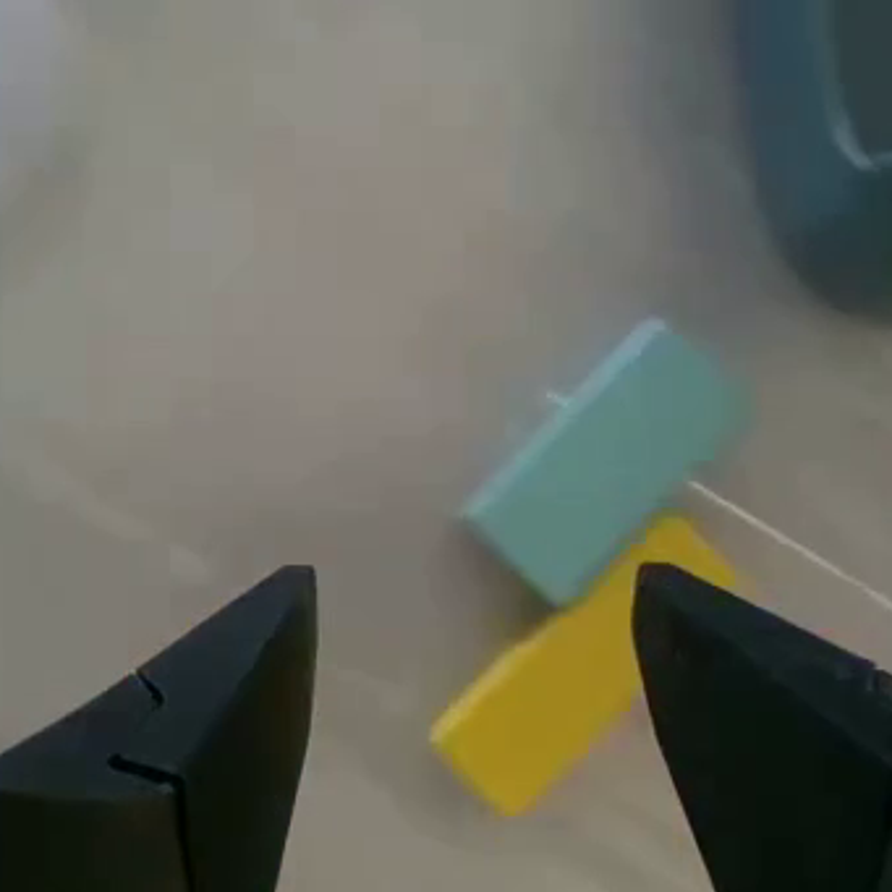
To slide the teal block at pixel (605, 498) to the horizontal centre of the photo, which way should it move, left or right? Left
If the screen darkens row by row starting at the bottom, which of the yellow block at pixel (563, 702) or the teal block at pixel (605, 498) goes dark first? The yellow block
To remove the teal block at pixel (605, 498) from the shot by discarding one half, right or left, which half goes? Right
